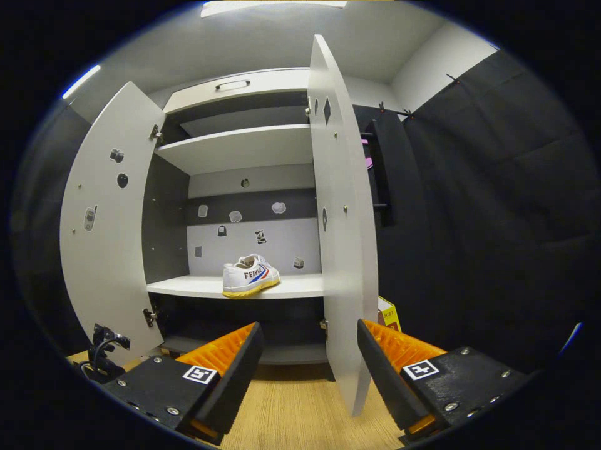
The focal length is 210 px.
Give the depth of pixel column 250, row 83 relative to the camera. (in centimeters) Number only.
49.7
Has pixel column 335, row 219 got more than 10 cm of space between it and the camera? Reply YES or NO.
YES
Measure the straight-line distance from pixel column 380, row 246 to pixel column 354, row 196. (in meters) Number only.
0.796
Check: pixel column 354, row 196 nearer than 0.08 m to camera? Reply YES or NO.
NO
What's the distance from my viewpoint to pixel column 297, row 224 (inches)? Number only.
27.5
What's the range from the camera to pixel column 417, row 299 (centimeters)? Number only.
82.9
